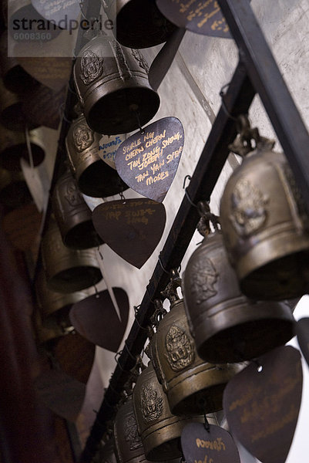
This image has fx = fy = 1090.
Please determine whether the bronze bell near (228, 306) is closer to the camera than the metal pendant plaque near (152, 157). yes
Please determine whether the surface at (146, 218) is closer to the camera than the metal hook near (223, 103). no
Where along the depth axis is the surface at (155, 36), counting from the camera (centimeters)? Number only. 121.4
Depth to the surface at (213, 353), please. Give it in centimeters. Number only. 100.5
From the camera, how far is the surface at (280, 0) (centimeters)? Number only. 125.5
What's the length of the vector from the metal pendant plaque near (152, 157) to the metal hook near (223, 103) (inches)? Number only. 6.2
